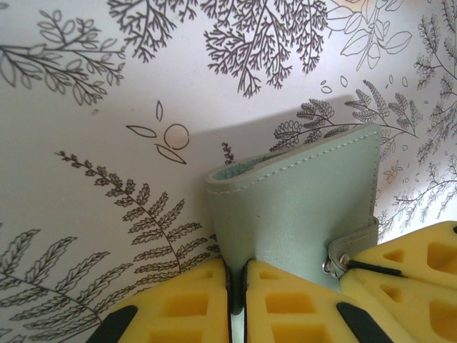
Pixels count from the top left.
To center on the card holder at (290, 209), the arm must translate right.
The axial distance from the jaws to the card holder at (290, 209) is 0.6 centimetres.
